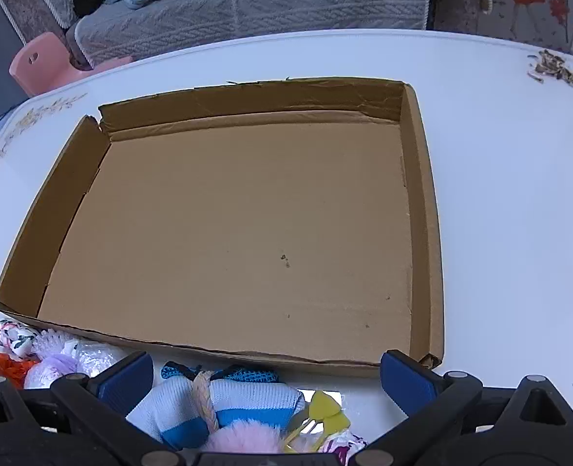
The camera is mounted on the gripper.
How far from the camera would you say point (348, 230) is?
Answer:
About 9.1 inches.
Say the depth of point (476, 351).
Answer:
About 6.6 inches.
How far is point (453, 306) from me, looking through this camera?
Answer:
About 7.3 inches.
